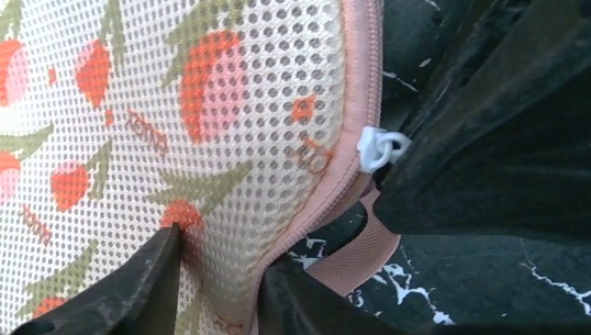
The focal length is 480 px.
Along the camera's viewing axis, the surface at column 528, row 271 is 19.8 cm out.
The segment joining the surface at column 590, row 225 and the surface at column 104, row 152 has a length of 13.3 cm.
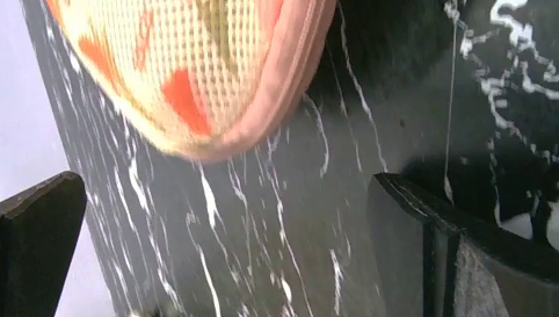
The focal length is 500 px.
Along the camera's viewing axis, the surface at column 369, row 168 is 16.0 cm out.
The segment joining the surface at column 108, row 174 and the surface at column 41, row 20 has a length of 19.2 cm.
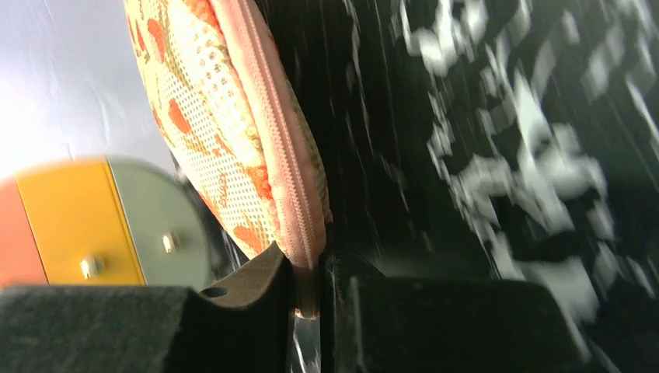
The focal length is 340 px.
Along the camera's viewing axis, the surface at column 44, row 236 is 32.9 cm out.
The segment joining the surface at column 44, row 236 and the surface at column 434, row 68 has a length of 39.4 cm.
